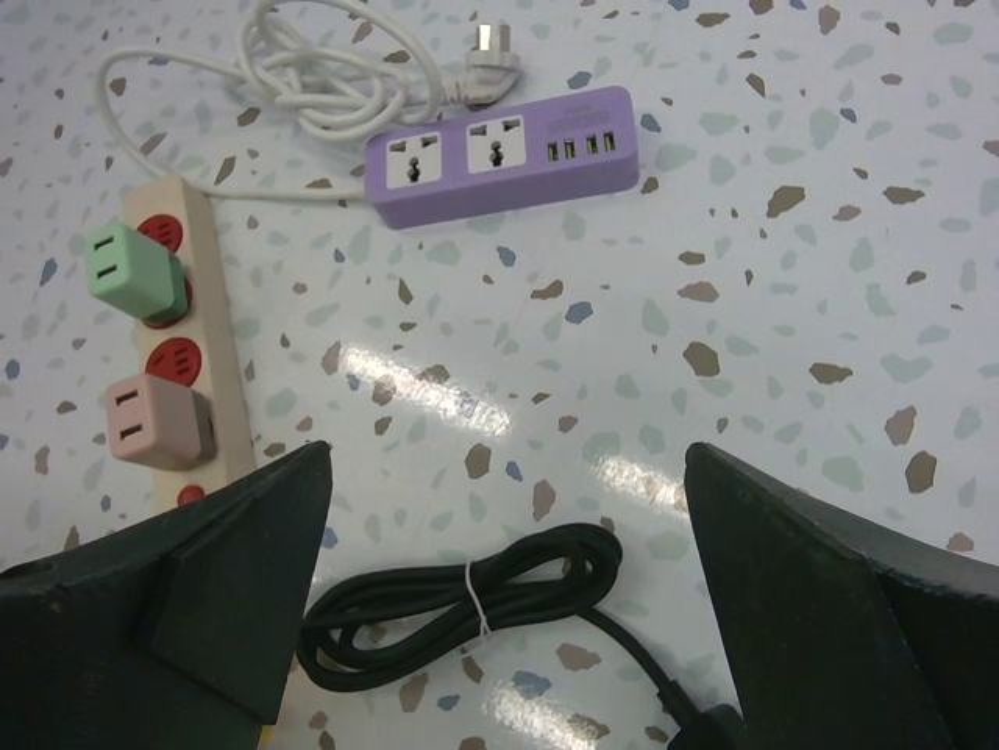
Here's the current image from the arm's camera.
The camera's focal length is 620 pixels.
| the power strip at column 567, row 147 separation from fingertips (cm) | 24.4 |
